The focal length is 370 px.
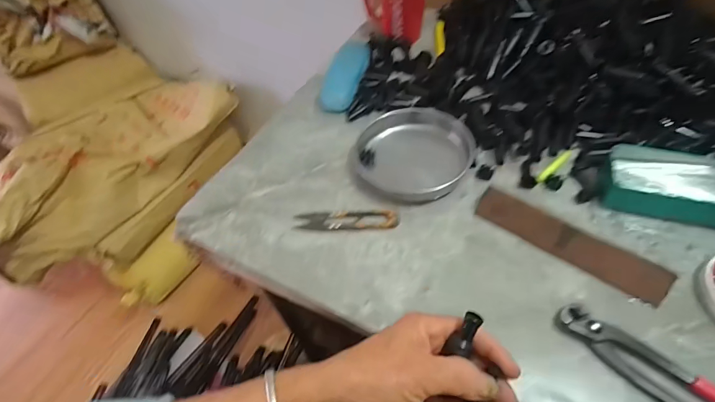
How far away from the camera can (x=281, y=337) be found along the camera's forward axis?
1087 millimetres

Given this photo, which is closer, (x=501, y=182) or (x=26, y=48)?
(x=501, y=182)

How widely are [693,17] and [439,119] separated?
1.308ft

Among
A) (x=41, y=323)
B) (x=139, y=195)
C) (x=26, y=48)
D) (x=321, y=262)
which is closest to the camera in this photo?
(x=321, y=262)

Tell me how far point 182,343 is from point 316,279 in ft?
3.19

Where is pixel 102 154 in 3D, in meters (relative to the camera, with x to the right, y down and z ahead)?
(-0.722, -0.131, 1.044)

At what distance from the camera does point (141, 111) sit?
124.4cm

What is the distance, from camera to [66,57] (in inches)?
48.46

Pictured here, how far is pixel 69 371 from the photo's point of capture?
3.903 feet

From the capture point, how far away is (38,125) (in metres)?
1.15

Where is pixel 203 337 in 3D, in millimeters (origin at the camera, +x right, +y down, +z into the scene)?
(-474, 421, 1136)

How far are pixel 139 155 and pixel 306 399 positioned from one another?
3.564 ft

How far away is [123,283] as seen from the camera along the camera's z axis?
1163 mm

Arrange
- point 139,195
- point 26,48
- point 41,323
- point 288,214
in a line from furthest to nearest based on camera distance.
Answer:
point 41,323, point 26,48, point 139,195, point 288,214

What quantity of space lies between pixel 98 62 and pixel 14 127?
0.64m

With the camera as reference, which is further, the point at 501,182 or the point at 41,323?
the point at 41,323

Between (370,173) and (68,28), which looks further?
(68,28)

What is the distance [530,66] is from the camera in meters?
0.55

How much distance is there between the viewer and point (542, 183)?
43.4 centimetres

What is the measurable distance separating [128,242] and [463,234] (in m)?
1.02

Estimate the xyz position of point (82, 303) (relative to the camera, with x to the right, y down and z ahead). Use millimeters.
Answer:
(-945, 351, 1272)

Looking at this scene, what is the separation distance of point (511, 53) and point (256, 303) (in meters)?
1.02

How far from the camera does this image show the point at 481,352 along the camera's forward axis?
0.907 feet
